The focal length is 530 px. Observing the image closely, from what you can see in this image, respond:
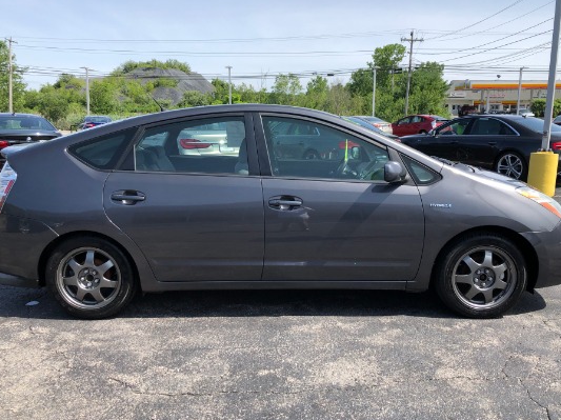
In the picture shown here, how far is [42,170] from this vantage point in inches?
153

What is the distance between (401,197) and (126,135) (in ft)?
6.84

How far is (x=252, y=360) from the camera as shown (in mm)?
3345

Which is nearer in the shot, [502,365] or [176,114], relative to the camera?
[502,365]

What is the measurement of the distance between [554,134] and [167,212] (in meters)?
9.28

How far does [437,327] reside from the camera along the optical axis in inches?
151

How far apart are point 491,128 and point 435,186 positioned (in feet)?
26.8

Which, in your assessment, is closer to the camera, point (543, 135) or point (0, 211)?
point (0, 211)

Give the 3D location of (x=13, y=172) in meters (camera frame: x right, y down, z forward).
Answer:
(-1.99, -0.28, 3.94)

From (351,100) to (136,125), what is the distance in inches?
2554

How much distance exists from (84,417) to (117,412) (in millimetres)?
160

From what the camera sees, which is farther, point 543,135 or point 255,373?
point 543,135

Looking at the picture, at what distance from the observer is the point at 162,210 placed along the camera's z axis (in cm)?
377

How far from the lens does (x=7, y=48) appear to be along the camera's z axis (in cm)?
6222

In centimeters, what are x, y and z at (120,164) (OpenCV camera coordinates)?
(-118, -33, 390)

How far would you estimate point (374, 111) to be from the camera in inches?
2656

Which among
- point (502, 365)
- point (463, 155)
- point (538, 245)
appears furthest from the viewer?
point (463, 155)

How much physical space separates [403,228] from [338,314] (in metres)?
0.86

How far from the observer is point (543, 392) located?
117 inches

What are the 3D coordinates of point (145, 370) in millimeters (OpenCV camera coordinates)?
(-820, 974, 3228)

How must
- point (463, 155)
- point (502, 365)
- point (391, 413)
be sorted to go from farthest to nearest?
1. point (463, 155)
2. point (502, 365)
3. point (391, 413)

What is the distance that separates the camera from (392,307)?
13.9 feet

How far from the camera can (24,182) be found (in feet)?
12.7
